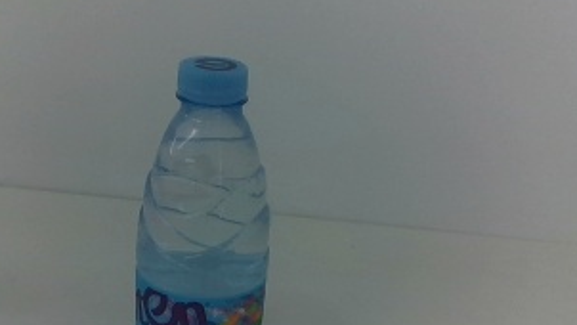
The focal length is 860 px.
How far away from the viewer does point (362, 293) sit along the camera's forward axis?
56.5 cm

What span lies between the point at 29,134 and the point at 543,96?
1.245 feet

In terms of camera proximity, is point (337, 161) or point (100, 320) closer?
point (100, 320)

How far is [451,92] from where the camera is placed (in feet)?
2.08

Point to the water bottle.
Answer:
[203, 236]

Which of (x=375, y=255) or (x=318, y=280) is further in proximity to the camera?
(x=375, y=255)

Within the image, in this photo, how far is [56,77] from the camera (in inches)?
25.14

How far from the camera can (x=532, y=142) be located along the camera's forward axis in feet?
2.12

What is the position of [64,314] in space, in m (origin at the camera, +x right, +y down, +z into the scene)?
(-0.131, 0.088, 0.493)

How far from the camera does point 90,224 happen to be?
0.61m

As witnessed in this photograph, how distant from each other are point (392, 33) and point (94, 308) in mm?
282

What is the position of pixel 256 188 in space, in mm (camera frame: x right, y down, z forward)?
(-15, 12, 412)

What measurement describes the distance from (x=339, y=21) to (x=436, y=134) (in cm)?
11.0

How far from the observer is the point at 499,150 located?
649mm

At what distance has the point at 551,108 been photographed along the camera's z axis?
25.00 inches

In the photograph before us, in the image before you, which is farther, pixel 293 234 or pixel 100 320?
pixel 293 234

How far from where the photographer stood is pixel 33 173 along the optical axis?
66.6 centimetres

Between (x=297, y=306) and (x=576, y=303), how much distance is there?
195 millimetres
